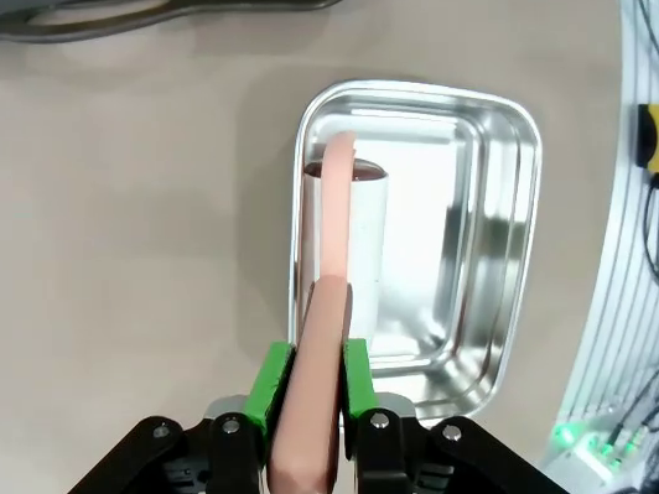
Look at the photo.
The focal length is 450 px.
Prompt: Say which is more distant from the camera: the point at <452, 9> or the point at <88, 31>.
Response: the point at <452, 9>

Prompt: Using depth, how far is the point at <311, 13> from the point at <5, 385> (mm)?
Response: 321 millimetres

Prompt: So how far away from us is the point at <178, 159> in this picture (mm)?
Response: 238 millimetres

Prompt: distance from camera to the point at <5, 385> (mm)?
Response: 252 millimetres

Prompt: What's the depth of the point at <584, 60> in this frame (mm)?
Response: 262 millimetres

